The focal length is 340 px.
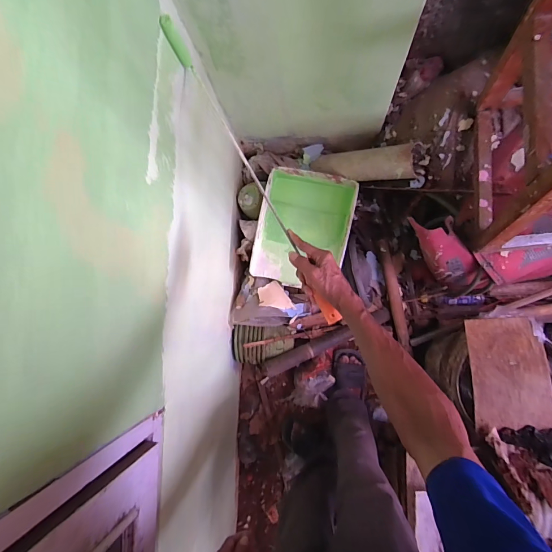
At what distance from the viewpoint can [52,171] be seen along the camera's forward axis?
14.87 inches

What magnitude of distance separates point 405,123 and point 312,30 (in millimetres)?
413

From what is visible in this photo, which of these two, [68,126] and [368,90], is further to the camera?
[368,90]

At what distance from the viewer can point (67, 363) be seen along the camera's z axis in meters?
0.395

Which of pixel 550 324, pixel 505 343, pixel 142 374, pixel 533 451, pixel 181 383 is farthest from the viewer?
pixel 550 324

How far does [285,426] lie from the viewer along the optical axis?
123.7cm

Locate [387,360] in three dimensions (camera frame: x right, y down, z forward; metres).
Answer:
(0.157, 0.119, 0.459)

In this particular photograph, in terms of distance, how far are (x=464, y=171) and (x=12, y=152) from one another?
981mm

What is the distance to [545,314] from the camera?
1.060m

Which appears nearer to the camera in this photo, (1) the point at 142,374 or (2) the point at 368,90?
(1) the point at 142,374

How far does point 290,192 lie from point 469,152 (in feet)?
1.706

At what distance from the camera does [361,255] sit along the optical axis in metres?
1.140

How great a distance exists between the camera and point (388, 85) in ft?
2.712

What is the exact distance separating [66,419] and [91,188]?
0.285 meters

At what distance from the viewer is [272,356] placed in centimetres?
113.3

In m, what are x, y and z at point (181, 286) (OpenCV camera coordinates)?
(-0.199, 0.024, 0.718)

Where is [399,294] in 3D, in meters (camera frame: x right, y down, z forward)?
(0.431, 0.068, 1.157)

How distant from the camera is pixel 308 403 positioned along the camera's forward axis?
3.910 feet

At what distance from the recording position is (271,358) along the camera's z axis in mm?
1132

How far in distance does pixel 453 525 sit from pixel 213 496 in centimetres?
89.0

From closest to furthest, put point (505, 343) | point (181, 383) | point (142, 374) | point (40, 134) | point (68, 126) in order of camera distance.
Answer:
1. point (40, 134)
2. point (68, 126)
3. point (142, 374)
4. point (181, 383)
5. point (505, 343)

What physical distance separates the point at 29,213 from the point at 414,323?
1.169 metres

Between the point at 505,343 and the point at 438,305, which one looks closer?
the point at 505,343
